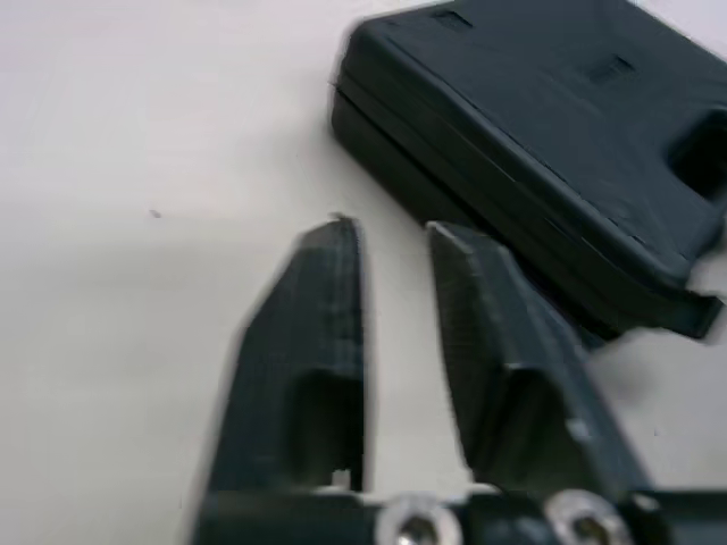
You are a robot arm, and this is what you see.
[request] Depth ordering question: the point at (x=312, y=134) in front of the point at (x=440, y=106) relative to the camera? Yes or no?
[reply] No.
[request] How far from the camera would you say the point at (x=337, y=170) is? In centimeters, please. Digits only.
[reply] 22
[request] Quick one: the point at (x=358, y=75) nearer the lens than the point at (x=596, y=259)? Yes or no?
[reply] No.
